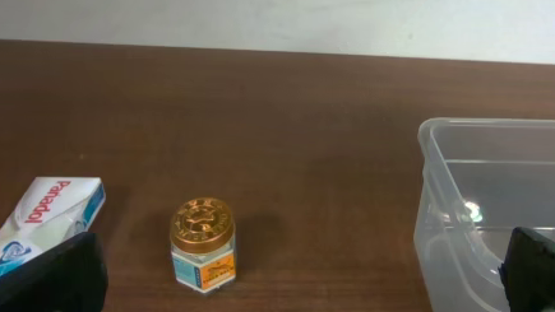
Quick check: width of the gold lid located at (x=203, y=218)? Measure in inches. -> 1.5 inches
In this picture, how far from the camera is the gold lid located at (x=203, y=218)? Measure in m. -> 0.263 metres
